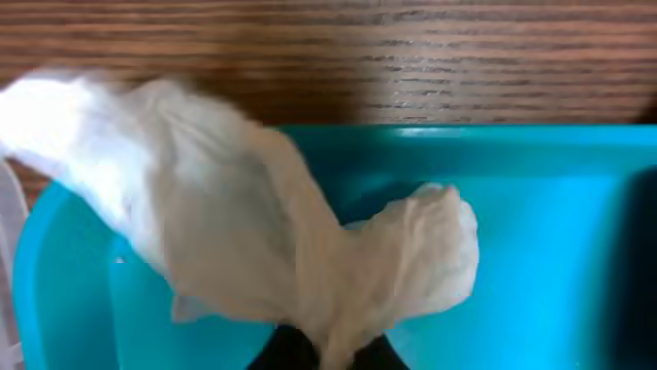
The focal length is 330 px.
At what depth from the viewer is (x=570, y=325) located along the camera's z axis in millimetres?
100

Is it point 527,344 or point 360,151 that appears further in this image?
point 527,344

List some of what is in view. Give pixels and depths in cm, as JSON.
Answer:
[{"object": "crumpled white tissue", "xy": [258, 231], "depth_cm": 8.8}]

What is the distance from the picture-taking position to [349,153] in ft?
0.27

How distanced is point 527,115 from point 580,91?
15 mm

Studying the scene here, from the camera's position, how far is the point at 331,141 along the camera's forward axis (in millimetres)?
77

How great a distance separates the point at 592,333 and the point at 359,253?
7.9cm

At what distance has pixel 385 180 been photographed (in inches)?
3.66

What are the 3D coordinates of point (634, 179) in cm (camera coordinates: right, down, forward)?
(8.3, -0.2, 9.0)

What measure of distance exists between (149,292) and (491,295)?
103mm

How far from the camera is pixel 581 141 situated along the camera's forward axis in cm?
7.5

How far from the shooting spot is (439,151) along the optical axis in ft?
0.27

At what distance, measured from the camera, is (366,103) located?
9.1 cm

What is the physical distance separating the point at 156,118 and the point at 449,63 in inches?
3.10

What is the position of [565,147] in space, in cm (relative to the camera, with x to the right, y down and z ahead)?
(5.5, -0.9, 7.7)

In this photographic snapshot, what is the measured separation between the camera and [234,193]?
88mm
